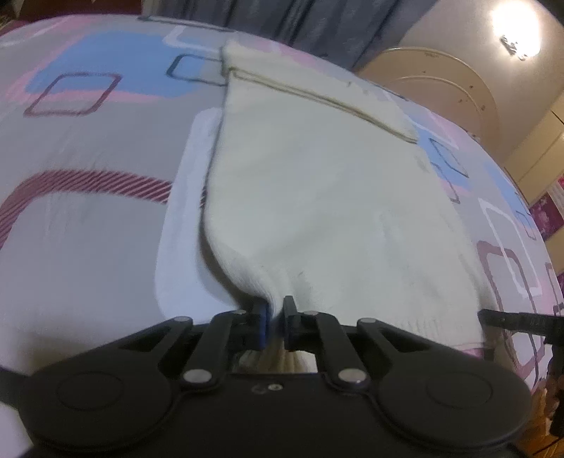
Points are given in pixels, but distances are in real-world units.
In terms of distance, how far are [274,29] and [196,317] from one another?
4.964 ft

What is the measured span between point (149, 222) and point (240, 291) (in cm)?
7.6

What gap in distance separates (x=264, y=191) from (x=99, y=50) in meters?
0.371

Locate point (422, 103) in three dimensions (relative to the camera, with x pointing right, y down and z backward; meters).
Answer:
(1.059, -0.958, -1.466)

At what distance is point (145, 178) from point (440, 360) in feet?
0.677

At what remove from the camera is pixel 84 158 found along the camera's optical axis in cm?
16.7

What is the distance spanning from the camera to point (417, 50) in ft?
3.748

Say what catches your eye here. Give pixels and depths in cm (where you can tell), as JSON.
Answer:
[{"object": "band", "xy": [317, 92]}, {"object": "bright lamp", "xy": [514, 31]}, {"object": "beige arched panel", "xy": [440, 81], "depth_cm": 130.3}, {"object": "cream knit cloth", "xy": [317, 194], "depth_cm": 23.6}, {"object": "patterned bedsheet", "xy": [88, 229], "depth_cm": 14.1}]

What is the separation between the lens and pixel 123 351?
6.4 centimetres

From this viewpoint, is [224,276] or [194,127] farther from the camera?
[194,127]

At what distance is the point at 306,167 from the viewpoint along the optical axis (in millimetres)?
253

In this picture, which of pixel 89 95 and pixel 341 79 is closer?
pixel 89 95

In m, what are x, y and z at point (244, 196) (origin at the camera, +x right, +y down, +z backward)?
(-0.022, -0.032, -0.203)

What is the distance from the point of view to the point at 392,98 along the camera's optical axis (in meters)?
0.593

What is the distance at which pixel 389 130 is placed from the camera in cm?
40.5

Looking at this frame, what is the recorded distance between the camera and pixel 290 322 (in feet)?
0.365

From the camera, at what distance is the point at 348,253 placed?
0.208m

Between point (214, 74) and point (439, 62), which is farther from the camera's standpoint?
point (439, 62)
